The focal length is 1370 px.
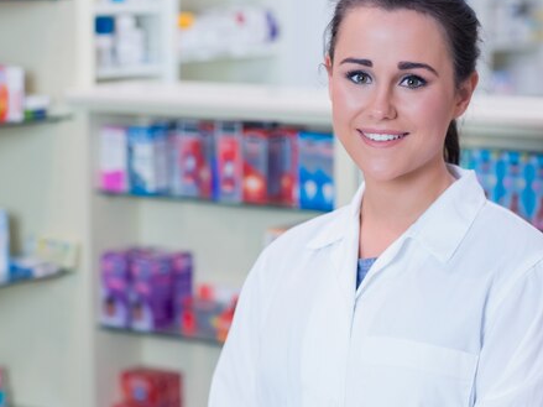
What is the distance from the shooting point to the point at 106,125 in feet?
13.7

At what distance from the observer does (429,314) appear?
6.38ft

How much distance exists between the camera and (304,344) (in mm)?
2054

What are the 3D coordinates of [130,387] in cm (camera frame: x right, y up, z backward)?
(-43, -57, -422)

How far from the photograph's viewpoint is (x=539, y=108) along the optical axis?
11.2ft

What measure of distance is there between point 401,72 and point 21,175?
256 centimetres

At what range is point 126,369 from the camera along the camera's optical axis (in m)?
4.30

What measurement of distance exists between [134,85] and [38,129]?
33cm

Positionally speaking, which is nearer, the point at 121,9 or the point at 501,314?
the point at 501,314

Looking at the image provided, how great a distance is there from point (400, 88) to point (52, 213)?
245 centimetres

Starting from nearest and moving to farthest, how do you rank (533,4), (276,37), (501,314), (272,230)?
(501,314) → (272,230) → (276,37) → (533,4)

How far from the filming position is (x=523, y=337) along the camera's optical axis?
1.86 meters

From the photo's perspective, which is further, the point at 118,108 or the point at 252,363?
the point at 118,108

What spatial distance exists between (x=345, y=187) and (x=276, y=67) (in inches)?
106

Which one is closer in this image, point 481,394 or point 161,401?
point 481,394

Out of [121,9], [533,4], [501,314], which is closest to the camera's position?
[501,314]

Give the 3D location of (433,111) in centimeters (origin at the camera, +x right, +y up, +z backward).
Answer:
(23, 13, -197)

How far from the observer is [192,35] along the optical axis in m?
5.60

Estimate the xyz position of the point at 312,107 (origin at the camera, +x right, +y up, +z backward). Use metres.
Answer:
(0.11, 0.25, -3.59)

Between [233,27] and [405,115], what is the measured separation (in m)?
4.00

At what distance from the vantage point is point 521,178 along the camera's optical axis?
337 cm

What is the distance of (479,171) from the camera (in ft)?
11.3

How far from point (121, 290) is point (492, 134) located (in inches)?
52.7
